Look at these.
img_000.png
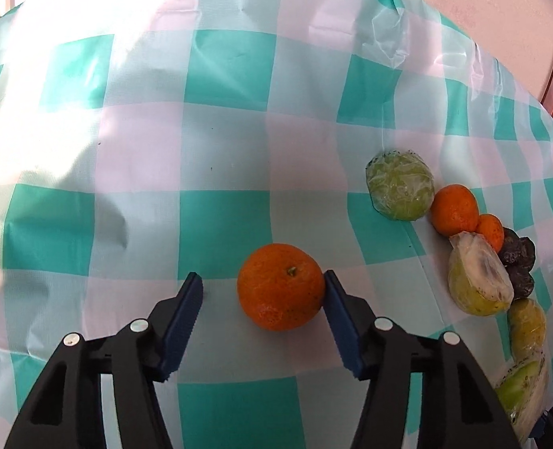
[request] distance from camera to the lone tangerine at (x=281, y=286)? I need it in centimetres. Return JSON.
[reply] {"answer_cm": 10.0}
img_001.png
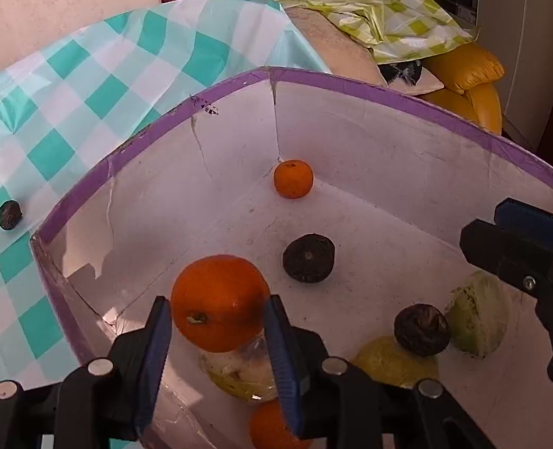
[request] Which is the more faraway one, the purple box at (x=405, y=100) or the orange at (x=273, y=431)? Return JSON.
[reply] {"answer": "purple box"}
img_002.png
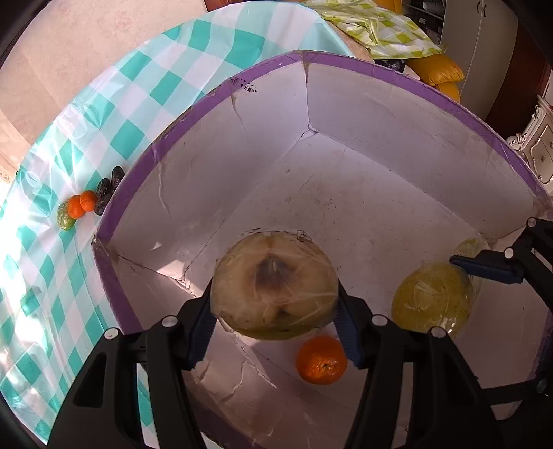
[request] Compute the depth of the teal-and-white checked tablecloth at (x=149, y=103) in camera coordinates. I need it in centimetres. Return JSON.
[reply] {"answer_cm": 27.6}
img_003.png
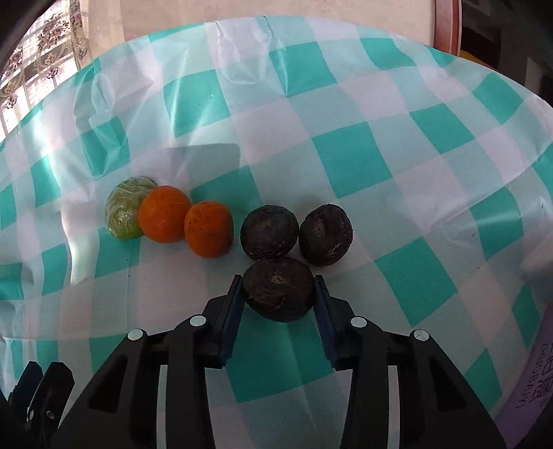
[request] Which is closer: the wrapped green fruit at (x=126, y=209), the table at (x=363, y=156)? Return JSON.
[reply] {"answer": "wrapped green fruit"}
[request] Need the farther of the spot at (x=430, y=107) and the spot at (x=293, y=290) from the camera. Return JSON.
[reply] {"answer": "spot at (x=430, y=107)"}
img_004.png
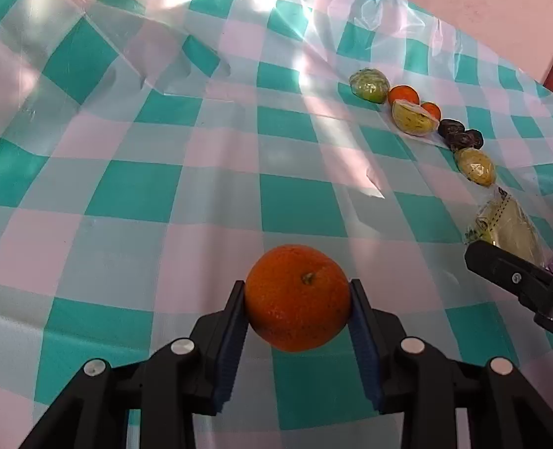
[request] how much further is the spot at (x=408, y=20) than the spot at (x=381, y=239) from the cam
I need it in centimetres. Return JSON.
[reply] {"answer_cm": 17.3}
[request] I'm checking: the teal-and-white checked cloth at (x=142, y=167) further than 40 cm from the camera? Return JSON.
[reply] {"answer": false}
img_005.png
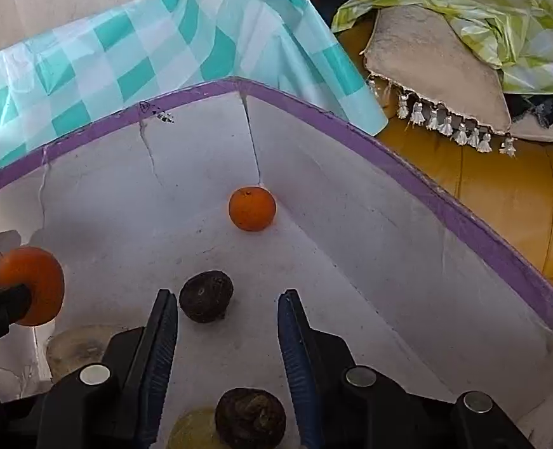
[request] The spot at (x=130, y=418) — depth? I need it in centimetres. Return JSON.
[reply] {"answer_cm": 6.7}
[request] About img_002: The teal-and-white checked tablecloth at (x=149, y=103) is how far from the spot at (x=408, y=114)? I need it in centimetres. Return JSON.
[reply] {"answer_cm": 38.2}
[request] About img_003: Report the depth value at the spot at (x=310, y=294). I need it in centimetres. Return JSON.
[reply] {"answer_cm": 10.8}
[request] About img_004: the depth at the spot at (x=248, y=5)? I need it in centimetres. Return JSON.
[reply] {"answer_cm": 34.0}
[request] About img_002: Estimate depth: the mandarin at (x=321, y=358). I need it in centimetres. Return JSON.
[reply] {"answer_cm": 13.0}
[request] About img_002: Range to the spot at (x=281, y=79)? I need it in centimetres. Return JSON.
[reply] {"answer_cm": 16.8}
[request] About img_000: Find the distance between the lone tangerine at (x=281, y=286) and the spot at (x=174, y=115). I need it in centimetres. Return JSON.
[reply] {"answer_cm": 11.8}
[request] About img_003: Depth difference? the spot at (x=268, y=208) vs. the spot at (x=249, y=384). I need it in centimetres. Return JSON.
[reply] {"answer_cm": 4.5}
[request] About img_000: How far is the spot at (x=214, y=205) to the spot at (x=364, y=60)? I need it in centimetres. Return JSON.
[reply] {"answer_cm": 15.2}
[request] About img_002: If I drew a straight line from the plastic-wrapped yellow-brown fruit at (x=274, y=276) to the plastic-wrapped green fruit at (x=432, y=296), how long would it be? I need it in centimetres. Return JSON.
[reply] {"answer_cm": 9.5}
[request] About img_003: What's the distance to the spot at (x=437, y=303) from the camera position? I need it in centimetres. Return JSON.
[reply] {"answer_cm": 11.1}
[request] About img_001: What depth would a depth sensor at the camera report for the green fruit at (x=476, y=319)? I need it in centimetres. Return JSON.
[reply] {"answer_cm": 18.3}
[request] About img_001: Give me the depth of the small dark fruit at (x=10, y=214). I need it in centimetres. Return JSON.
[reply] {"answer_cm": 29.8}
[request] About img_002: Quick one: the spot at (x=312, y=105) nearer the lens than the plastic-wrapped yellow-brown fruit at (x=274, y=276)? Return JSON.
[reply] {"answer": false}
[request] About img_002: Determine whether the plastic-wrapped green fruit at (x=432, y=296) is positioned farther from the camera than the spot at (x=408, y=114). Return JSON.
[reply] {"answer": false}
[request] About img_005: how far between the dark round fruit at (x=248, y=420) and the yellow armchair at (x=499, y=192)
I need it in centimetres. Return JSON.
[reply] {"answer_cm": 71.0}
